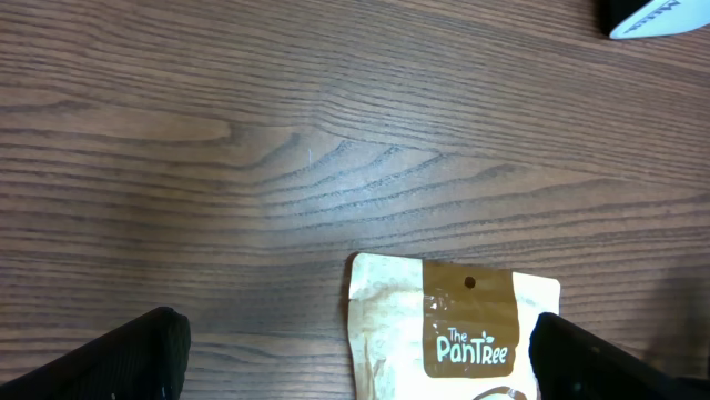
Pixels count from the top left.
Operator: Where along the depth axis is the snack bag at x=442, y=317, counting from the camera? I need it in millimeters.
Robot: 213
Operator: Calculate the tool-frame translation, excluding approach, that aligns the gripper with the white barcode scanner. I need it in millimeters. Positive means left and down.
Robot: [-188, -76]
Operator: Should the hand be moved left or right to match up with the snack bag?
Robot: right
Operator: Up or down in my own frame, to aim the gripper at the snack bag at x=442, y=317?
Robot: down
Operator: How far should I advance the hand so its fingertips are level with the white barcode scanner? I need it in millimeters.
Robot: 191
